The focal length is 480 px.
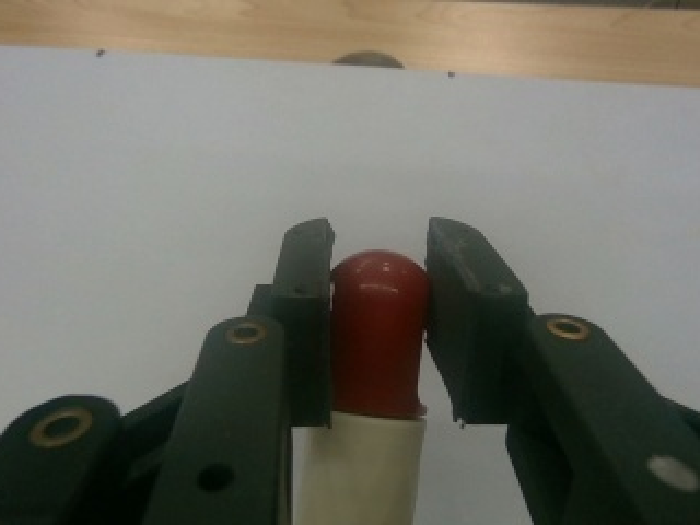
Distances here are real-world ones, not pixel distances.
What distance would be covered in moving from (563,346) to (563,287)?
121mm

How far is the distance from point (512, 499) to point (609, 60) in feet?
0.83

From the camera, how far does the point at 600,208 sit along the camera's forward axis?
199mm

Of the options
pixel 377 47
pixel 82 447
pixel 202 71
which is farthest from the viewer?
pixel 377 47

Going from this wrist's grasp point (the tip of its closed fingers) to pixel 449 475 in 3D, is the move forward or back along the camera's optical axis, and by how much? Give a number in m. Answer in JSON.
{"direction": "forward", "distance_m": 0.034}

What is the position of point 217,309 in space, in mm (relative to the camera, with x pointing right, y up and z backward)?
(-51, -18, -181)

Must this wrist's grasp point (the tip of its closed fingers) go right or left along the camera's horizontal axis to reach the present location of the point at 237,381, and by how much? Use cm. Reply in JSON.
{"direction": "left", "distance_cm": 2.3}

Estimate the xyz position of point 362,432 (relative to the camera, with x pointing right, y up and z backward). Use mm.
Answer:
(2, -33, -92)

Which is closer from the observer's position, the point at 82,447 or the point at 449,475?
the point at 82,447

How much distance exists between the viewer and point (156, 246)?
19.8 centimetres

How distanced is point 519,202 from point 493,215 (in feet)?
0.05

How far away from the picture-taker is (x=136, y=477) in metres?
0.06

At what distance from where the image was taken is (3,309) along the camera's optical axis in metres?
0.18

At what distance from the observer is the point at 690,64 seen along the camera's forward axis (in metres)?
0.27

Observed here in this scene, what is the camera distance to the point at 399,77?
25.0cm

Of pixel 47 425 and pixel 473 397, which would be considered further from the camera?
pixel 473 397

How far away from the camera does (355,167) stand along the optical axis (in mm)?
217

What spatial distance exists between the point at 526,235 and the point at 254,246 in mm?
111

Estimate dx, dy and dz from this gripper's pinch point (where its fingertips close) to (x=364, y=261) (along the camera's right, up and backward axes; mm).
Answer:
(-5, 9, 16)

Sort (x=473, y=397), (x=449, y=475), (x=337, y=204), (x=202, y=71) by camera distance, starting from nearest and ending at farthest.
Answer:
(x=473, y=397), (x=449, y=475), (x=337, y=204), (x=202, y=71)

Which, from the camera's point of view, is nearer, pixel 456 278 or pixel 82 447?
pixel 82 447

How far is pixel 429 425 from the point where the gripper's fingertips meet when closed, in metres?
0.06

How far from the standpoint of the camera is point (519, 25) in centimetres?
29.9

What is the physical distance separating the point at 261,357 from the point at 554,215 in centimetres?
16.7

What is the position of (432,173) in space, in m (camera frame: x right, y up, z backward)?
(0.037, 0.040, -0.213)

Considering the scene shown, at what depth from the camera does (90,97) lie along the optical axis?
252 millimetres

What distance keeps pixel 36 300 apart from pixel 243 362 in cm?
16.2
